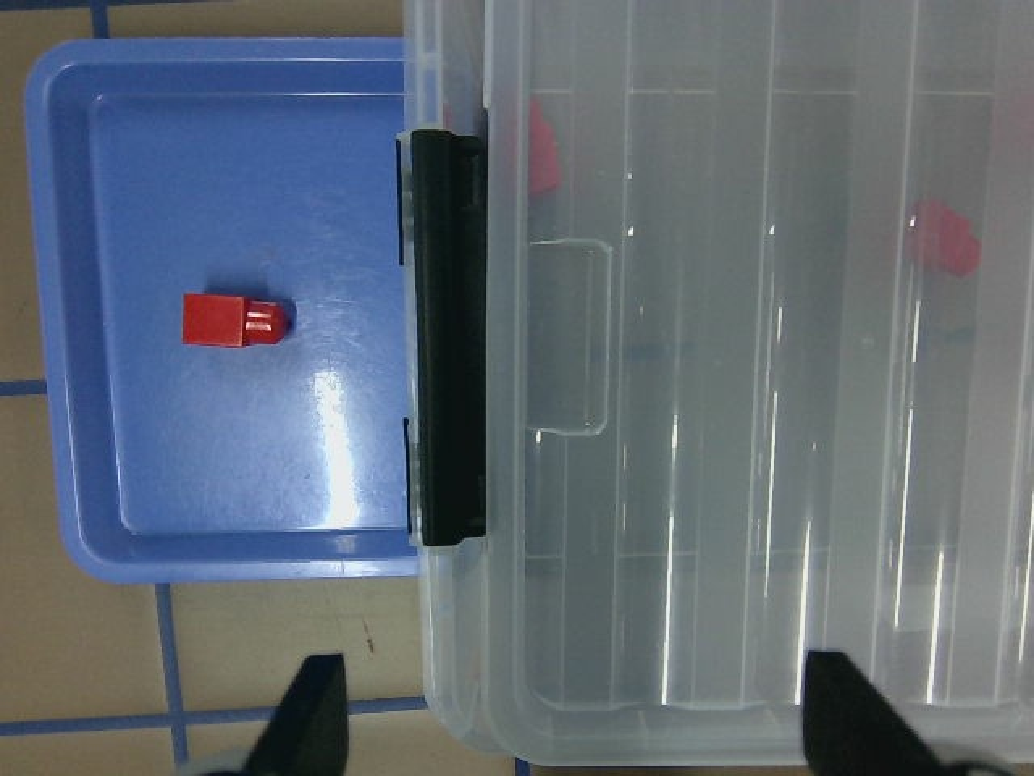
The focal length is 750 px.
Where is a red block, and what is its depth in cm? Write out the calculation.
Pixel: (231, 320)
Endpoints: (235, 296), (235, 346)
Size in the image = 346 − 296 = 50 px
Physical size ≈ 3.0 cm
Distance = focal length × physical size ÷ size in the image = 750 × 3.0 ÷ 50 = 45.0 cm
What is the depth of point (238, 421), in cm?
49.0
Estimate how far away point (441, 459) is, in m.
0.320
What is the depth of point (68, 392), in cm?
45.7
